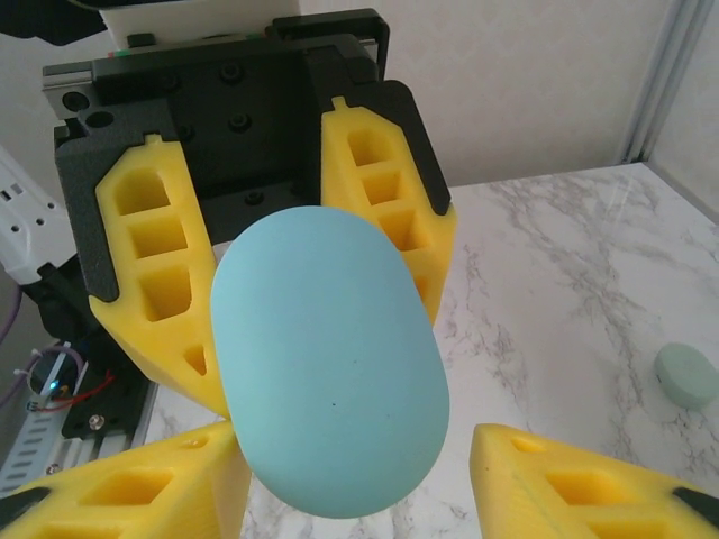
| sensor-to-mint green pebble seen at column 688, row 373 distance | 39.5 cm |
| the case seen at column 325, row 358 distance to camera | 7.8 cm |
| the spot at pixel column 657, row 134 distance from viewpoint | 70.6 cm |
